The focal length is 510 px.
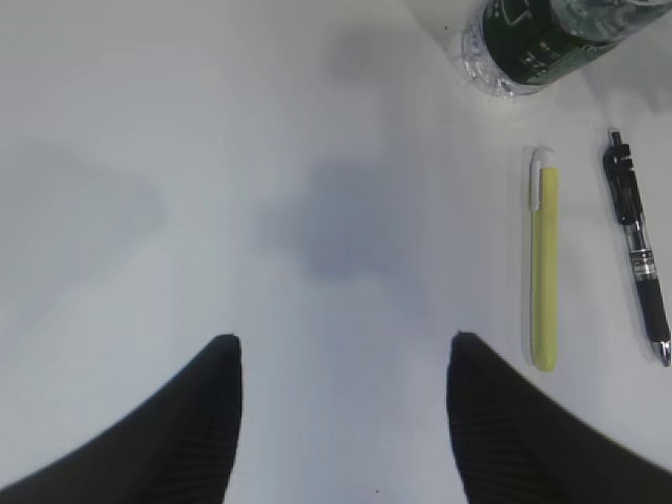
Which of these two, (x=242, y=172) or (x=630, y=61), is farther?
(x=630, y=61)

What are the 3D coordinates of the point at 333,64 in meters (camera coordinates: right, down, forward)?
(-0.002, -0.095, 0.290)

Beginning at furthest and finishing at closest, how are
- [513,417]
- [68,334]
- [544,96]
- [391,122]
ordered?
[544,96]
[391,122]
[68,334]
[513,417]

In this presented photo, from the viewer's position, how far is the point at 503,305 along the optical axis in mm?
300

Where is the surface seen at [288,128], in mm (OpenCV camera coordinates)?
(-26, -58, 279)

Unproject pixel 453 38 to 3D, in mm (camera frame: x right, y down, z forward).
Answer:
(70, -117, 310)

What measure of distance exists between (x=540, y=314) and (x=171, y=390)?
0.25m

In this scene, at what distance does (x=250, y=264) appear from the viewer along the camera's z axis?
267mm

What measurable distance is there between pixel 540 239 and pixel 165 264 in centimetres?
21.0

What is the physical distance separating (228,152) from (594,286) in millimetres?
231

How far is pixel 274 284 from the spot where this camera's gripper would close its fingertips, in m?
0.15

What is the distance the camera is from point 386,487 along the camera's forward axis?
0.27m

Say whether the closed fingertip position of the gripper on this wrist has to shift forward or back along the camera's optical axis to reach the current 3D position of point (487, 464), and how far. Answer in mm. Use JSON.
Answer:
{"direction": "back", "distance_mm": 26}

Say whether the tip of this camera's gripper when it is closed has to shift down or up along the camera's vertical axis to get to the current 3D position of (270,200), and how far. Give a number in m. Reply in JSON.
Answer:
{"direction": "up", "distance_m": 0.050}

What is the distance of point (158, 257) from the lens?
0.26 meters

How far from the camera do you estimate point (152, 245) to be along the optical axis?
256 mm

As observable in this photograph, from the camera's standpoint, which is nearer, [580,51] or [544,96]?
[580,51]

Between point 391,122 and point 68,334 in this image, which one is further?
point 391,122

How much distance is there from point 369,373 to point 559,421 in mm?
201

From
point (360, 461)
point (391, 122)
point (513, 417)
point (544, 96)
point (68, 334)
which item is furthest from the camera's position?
point (544, 96)

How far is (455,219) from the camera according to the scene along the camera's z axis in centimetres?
29.8

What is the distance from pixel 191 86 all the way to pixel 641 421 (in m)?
0.33

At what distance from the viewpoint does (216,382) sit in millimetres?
97

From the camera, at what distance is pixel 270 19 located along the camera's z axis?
28.3 centimetres

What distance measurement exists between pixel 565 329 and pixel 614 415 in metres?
0.06

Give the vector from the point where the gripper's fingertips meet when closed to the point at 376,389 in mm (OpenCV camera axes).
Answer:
(19, 51, 156)

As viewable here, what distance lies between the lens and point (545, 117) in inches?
12.62
